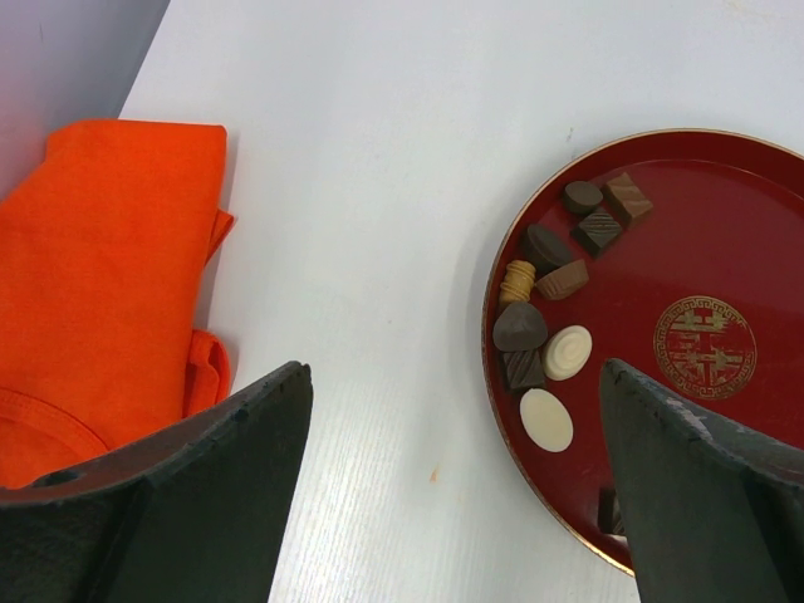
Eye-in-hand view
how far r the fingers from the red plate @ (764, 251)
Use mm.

322 millimetres.

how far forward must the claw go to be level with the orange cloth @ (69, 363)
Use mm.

99 millimetres.

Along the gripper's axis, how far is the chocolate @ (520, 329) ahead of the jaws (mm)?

120 millimetres.

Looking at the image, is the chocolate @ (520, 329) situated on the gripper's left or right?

Right.

